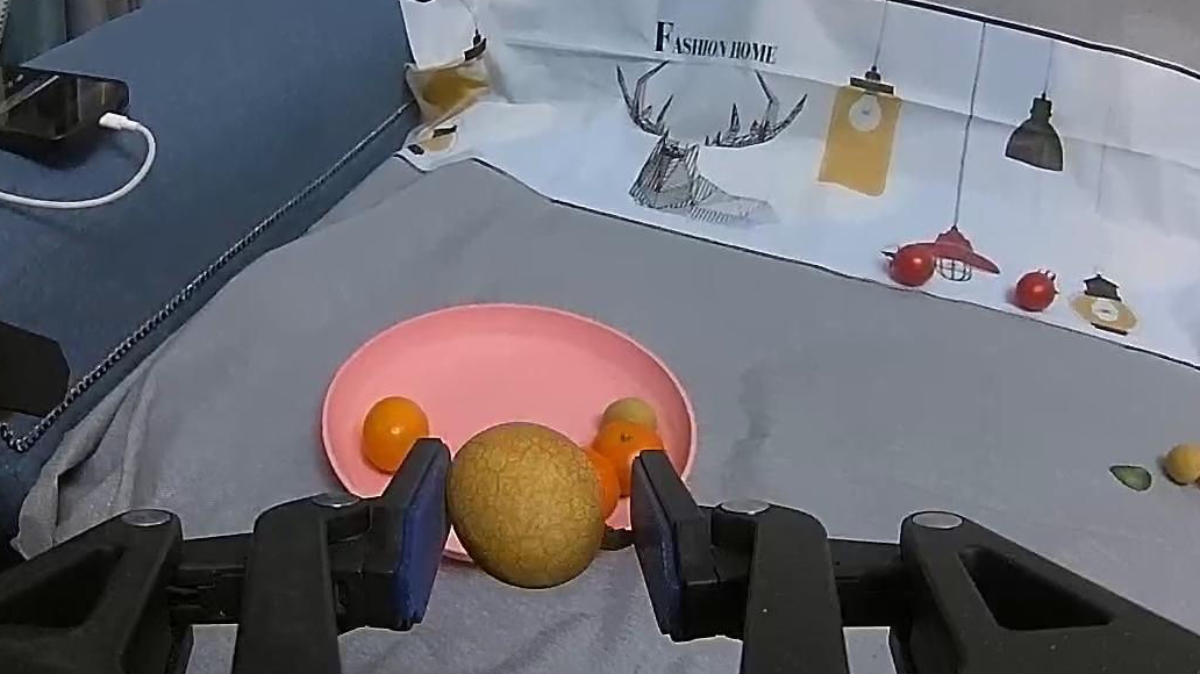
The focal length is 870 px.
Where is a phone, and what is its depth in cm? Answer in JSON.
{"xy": [25, 109], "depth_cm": 42.6}
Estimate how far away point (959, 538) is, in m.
0.084
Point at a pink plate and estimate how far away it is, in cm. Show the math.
Position in the image: (495, 361)
Edge pixels: (322, 406), (678, 382)
Apparent span = √((678 − 322)² + (406 − 382)²) = 357 px
True span ≈ 20.1 cm
Depth = focal length × true span / apparent span = 870 × 20.1 / 357 = 49.0 cm
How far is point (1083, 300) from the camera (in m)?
0.610
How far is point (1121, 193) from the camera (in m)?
0.670
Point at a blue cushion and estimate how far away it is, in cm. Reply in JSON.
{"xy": [263, 78], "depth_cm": 59.1}
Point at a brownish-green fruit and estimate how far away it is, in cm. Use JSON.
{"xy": [522, 487], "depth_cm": 12.6}
